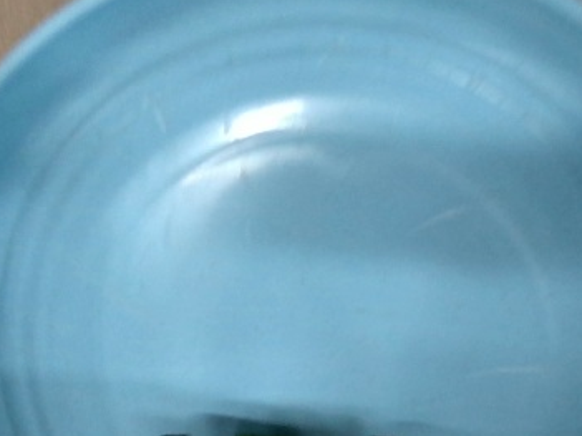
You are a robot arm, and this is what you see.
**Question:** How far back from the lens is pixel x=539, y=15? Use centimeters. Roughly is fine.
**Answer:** approx. 13 centimeters

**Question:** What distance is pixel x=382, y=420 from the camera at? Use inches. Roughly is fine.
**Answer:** approx. 6 inches

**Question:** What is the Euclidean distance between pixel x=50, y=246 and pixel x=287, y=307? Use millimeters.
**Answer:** approx. 62 millimeters

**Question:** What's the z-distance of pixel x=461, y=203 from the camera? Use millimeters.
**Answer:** approx. 153 millimeters

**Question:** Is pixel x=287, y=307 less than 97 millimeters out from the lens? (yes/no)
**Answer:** no

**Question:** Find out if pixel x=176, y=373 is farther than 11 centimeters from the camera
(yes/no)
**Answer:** yes

